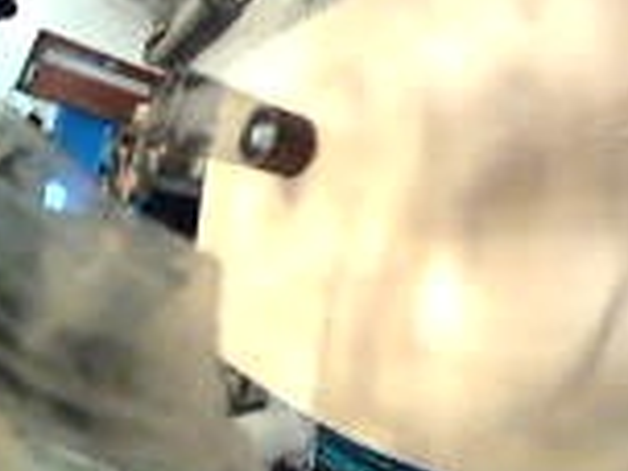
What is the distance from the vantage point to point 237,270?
0.677 m

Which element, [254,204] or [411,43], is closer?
[411,43]

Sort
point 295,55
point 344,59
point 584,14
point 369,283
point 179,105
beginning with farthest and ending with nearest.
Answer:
point 295,55, point 344,59, point 369,283, point 179,105, point 584,14

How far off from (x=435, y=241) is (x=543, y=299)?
0.137 metres

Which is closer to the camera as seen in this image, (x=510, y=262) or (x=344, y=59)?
(x=510, y=262)

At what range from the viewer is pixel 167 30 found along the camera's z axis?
299.7 centimetres

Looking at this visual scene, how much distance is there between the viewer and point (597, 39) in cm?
20.4

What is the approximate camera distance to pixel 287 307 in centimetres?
55.1

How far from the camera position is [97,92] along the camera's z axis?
316.4cm

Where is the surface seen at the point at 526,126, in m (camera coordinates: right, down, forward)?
(0.232, -0.103, 0.278)

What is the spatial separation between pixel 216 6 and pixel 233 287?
2.894m

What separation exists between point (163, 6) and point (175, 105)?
13.395ft

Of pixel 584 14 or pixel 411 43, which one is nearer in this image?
pixel 584 14

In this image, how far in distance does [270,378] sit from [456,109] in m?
0.543

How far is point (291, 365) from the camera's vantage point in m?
0.540

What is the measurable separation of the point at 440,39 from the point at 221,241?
2.047 ft

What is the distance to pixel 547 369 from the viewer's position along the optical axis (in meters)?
0.268

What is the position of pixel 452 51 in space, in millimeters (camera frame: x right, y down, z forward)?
(186, -231, 333)

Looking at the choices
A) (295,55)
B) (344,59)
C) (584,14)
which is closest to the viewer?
(584,14)

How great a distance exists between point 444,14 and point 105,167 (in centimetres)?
205.6

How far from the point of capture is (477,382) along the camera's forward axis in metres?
0.322

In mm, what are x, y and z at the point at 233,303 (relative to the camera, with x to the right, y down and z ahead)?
(-171, 151, 682)

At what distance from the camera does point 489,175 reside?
0.313 m
